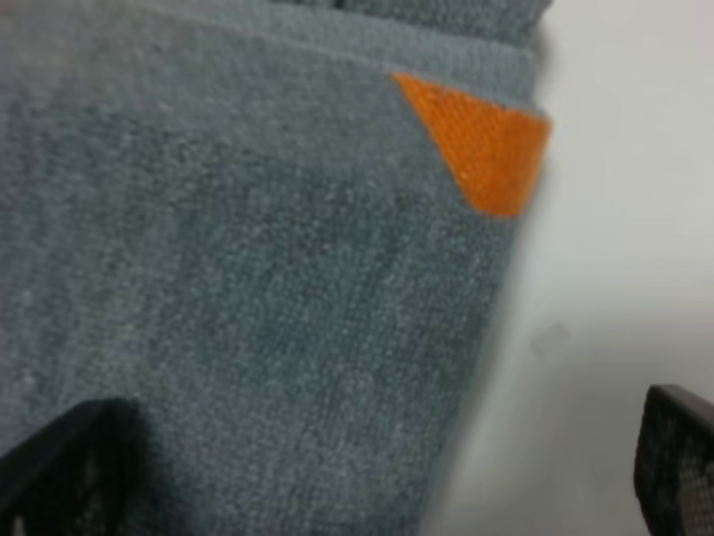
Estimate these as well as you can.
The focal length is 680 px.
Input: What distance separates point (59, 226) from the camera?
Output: 11.3 centimeters
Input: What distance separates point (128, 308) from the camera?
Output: 11.6 centimeters
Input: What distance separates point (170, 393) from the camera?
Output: 11.8 centimeters
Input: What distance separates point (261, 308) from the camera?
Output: 11.6 centimeters
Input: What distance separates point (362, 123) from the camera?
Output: 11.0 centimeters
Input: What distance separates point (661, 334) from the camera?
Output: 15.5 centimeters
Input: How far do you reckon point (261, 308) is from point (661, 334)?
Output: 9.4 centimeters
